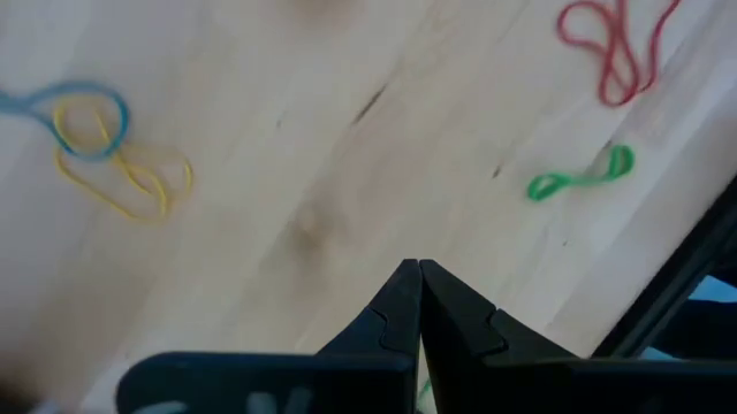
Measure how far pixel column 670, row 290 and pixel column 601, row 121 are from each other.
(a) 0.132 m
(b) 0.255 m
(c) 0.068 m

a

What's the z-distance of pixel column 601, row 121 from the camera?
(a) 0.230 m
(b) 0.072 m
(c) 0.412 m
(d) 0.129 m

a

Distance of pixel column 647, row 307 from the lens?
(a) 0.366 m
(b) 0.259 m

b

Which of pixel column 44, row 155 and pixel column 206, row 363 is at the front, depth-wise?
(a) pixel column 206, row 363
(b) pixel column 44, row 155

a

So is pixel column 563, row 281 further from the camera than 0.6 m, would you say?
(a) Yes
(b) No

b

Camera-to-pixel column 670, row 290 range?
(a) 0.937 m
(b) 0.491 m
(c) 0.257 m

c

